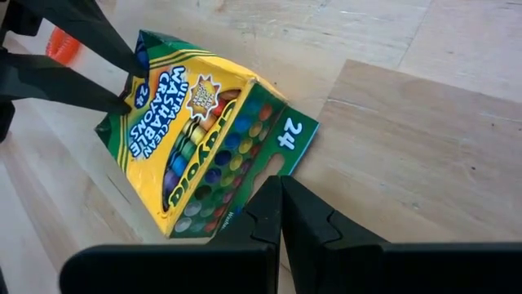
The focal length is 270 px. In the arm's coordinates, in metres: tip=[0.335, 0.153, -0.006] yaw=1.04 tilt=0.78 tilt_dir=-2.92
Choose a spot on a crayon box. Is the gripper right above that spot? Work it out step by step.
Crayon box: at (210, 122)
Spot straight below the gripper: (290, 190)
Gap right in the picture ≈ -0.024 m
Gap up in the picture ≈ 0.029 m
Picture right, in the arm's axes = (cos(yaw), sin(yaw)) = (cos(1.04), sin(1.04)) = (0.506, 0.862)
Picture up, in the arm's axes = (-sin(yaw), cos(yaw)) = (-0.862, 0.506)
Move = gap right × picture right + gap up × picture up = -0.024 × (0.506, 0.862) + 0.029 × (-0.862, 0.506) = (-0.037, -0.006) m
Target = tip + move = (0.335, 0.153) + (-0.037, -0.006) = (0.298, 0.147) m
Distance to move = √((-0.037)² + (-0.006)²) = 0.037 m
Lined up (within 0.02 m)? 0.037 ≥ 0.02, so no
